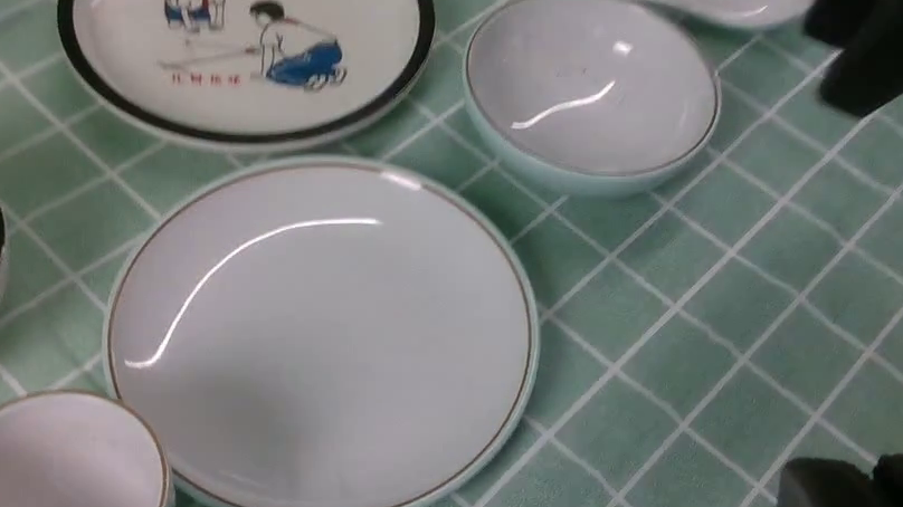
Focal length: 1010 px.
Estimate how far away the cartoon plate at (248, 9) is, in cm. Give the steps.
Real size ≈ 18.7 cm
Edge pixels: (59, 1), (432, 38)
Size in the image = sqrt((432 - 59)^2 + (38 - 1)^2) = 375 px
Depth = focal length * real size / size in the image = 1010 * 18.7 / 375 = 50.4 cm
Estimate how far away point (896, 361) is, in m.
0.476
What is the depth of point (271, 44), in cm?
53.4
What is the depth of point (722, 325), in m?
0.475
